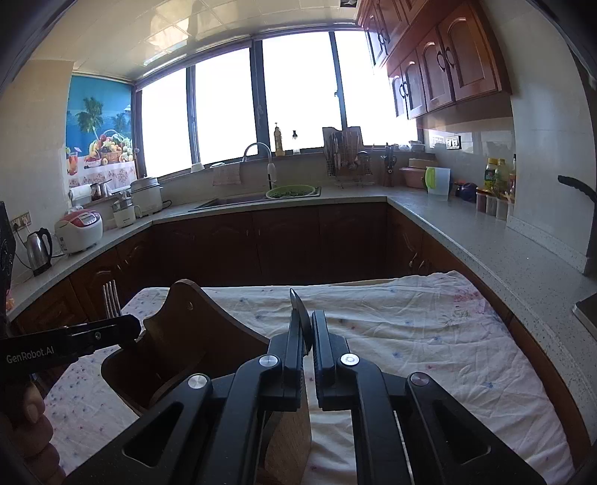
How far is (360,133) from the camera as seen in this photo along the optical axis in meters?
1.375

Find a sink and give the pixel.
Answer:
[239, 202]

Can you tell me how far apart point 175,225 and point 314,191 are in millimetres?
876

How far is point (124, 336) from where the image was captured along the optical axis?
0.396 feet

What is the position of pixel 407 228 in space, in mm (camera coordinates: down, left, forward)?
(-110, -408, 835)

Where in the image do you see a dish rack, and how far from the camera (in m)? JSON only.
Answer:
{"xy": [347, 157], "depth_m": 1.339}

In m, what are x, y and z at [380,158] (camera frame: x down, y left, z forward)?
(-0.643, -0.509, 1.365)

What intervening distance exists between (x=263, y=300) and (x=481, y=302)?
41.4 centimetres

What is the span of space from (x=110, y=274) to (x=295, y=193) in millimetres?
1169

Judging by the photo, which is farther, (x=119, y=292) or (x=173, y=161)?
(x=173, y=161)

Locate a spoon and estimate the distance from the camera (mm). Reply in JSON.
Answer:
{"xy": [301, 317], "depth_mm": 110}

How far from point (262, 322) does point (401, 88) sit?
5.210ft

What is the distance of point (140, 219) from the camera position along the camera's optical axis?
1.358 meters

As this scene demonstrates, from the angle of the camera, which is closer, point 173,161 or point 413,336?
point 413,336

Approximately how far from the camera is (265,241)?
4.049ft

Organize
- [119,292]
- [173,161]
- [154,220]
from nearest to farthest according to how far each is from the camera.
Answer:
[119,292]
[154,220]
[173,161]

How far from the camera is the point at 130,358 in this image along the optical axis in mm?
131

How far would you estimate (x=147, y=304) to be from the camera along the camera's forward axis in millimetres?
432

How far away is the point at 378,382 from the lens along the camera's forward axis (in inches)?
2.58

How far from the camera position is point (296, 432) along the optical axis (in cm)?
11.6
